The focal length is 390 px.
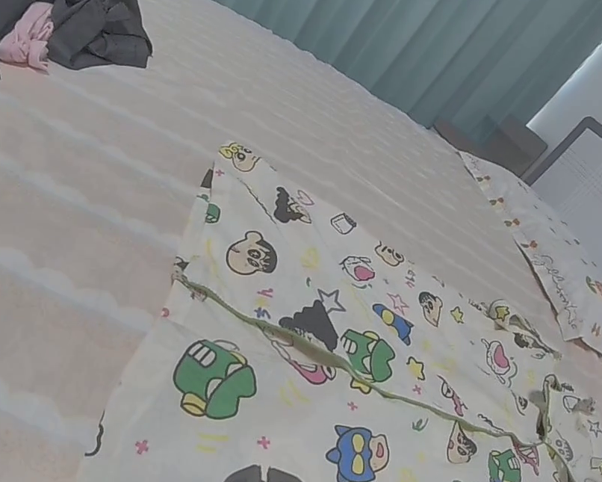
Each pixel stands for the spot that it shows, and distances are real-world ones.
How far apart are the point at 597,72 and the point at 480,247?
4.563ft

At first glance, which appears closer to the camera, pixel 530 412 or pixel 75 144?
pixel 75 144

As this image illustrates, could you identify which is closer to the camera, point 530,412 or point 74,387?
point 74,387

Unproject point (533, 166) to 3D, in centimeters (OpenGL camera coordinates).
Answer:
(98.8, 32.6, -152.2)

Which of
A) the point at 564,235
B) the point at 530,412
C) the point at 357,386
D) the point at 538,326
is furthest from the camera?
the point at 564,235

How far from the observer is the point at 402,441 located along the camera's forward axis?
0.260 m

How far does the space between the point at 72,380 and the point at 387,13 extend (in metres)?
1.647

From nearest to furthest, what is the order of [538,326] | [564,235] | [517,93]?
[538,326], [564,235], [517,93]

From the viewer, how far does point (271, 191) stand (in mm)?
380

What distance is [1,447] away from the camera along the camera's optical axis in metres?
0.125

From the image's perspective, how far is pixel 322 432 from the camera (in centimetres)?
22.8

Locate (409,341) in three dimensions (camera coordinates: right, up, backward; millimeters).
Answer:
(103, -93, -351)

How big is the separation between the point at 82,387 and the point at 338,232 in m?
0.302

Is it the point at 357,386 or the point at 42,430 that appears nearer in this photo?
the point at 42,430

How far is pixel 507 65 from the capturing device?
5.112 ft

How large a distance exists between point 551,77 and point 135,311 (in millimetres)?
2023

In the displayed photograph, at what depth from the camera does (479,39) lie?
1487mm

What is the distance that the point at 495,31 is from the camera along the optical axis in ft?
4.794

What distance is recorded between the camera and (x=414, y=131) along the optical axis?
1.191 metres

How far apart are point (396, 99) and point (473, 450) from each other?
1.592 m

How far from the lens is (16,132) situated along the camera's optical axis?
266 mm

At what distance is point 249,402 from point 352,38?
5.178 ft

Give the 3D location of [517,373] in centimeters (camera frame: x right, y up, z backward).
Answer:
(27.0, -15.7, -43.0)
